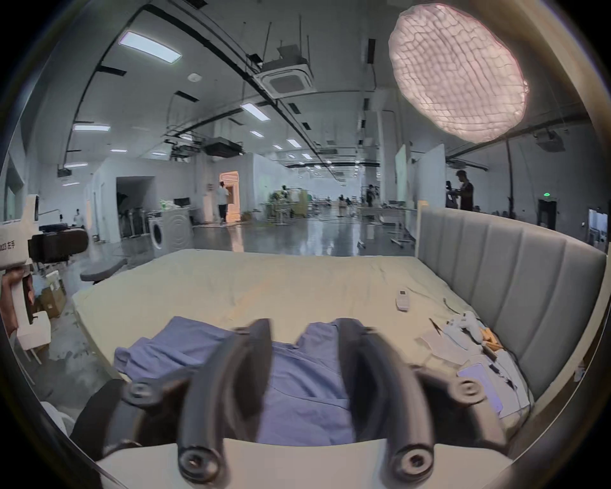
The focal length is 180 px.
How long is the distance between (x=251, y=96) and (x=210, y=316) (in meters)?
5.883

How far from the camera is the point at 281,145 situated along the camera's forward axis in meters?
7.034

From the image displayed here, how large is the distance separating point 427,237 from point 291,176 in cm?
722.1

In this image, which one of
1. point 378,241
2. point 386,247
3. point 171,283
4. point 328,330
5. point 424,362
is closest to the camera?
point 424,362

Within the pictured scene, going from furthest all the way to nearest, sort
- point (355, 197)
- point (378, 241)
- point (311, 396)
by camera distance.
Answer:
point (355, 197) → point (378, 241) → point (311, 396)

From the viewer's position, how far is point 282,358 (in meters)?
0.402

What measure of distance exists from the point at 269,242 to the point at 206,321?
3428 mm

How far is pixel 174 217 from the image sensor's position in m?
2.445

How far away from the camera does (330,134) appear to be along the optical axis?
22.135 feet

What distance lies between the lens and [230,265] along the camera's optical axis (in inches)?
41.80

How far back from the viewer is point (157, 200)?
5199 mm

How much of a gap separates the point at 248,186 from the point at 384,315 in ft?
23.956

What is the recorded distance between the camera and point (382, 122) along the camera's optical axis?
15.810 ft

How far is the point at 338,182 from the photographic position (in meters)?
7.077

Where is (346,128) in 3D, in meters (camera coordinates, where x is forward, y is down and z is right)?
(6.458, -4.891, 1.692)

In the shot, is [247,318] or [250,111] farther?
[250,111]

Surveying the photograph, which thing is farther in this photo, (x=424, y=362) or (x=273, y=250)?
(x=273, y=250)

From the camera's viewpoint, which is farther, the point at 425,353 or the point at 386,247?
the point at 386,247

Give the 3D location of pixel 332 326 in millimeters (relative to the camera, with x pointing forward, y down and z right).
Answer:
(505, 246, 79)

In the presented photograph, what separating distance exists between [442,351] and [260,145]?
8.429m

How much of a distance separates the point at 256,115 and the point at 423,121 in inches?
232.53

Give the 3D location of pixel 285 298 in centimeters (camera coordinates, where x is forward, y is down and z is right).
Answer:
(69.6, 21.6, -8.0)

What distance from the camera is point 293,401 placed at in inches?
10.95
